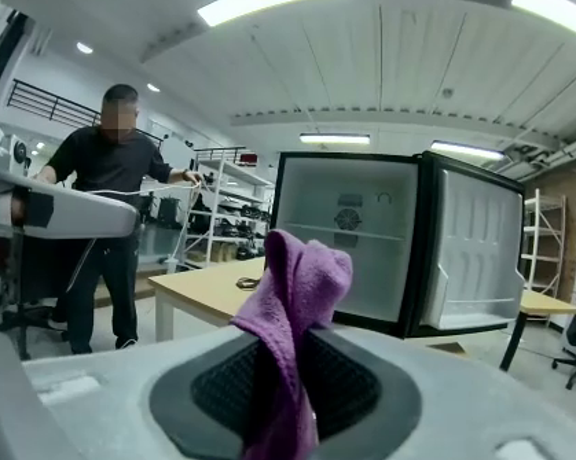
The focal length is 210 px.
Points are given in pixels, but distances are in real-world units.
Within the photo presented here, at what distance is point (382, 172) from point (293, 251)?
1.845 ft

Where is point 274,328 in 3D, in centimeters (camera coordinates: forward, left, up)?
(8.7, 0.6, -4.3)

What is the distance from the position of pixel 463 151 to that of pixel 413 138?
854mm

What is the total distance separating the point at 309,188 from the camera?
0.78m

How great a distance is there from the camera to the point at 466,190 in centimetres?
41.9

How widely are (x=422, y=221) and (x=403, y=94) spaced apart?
8.715ft

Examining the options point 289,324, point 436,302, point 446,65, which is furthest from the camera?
point 446,65

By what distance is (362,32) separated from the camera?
136.5 centimetres

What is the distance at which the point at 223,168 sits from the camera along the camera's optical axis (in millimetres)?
3065

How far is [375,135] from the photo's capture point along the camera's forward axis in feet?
10.36

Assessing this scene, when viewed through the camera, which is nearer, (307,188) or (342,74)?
(307,188)

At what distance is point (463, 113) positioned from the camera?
6.823ft

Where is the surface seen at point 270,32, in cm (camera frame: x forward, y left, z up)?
(152.1, 18.8, 191.6)

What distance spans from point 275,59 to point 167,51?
1.32m

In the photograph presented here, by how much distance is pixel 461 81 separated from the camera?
1.56m

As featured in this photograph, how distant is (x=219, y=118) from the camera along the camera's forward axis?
11.416 ft

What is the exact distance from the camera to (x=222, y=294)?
26.31 inches

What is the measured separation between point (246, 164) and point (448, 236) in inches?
171.57

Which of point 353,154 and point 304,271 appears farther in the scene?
point 353,154

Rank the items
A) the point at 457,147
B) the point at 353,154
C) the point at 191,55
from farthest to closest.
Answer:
the point at 457,147 > the point at 191,55 > the point at 353,154

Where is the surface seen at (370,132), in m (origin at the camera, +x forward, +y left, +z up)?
(3.109, -1.381, 1.625)

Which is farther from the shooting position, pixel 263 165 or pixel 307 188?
pixel 263 165

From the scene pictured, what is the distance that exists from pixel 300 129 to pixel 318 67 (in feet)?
4.76
